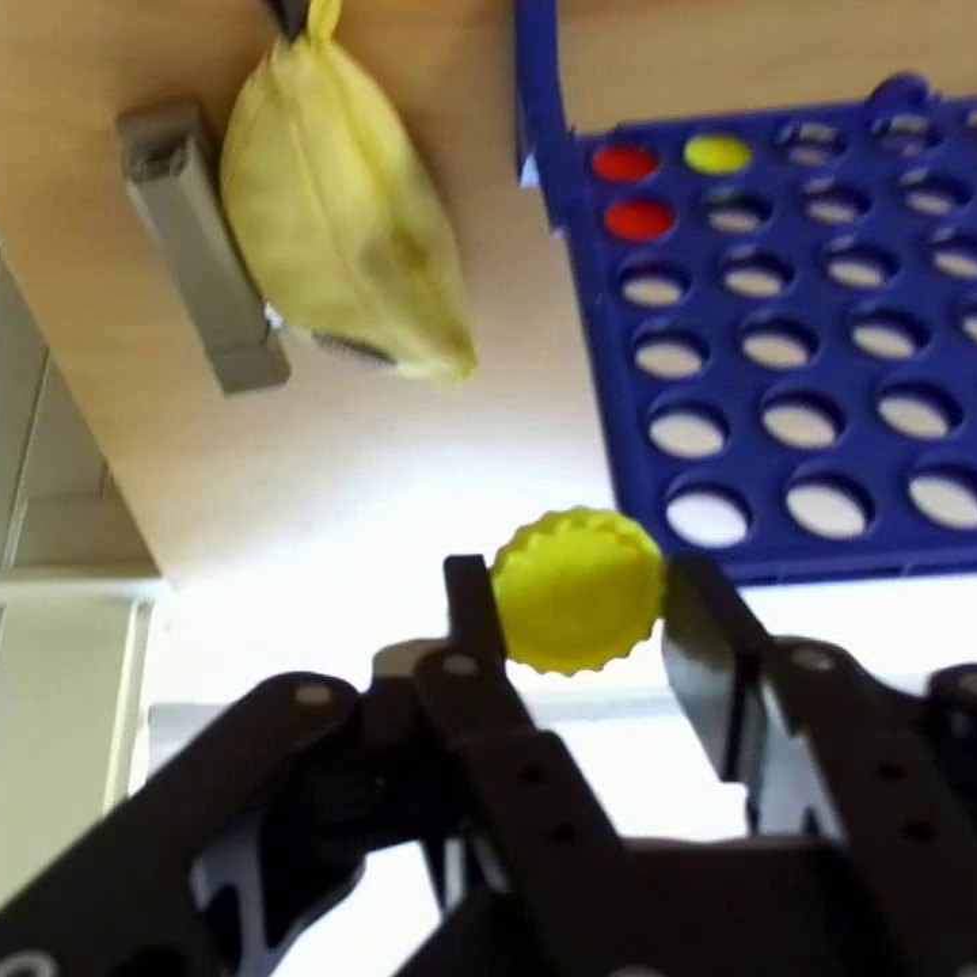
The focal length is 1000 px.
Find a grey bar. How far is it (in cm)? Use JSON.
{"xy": [200, 253], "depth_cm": 44.1}
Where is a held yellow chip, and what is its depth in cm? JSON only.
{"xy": [577, 589], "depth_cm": 17.9}
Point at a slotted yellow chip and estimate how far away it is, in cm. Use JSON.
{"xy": [715, 152], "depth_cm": 37.6}
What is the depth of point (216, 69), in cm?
41.4
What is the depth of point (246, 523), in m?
0.71
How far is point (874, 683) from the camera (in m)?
0.12
